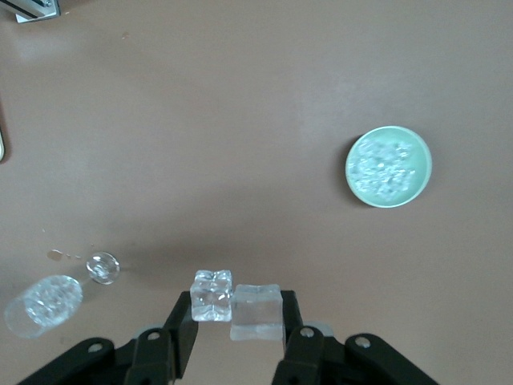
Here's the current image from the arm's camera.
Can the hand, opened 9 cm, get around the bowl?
no
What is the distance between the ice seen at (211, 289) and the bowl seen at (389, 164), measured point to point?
I'd say 46.2 cm.
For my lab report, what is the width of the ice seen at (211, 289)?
roughly 1.9 cm
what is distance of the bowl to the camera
Approximately 52.9 cm.
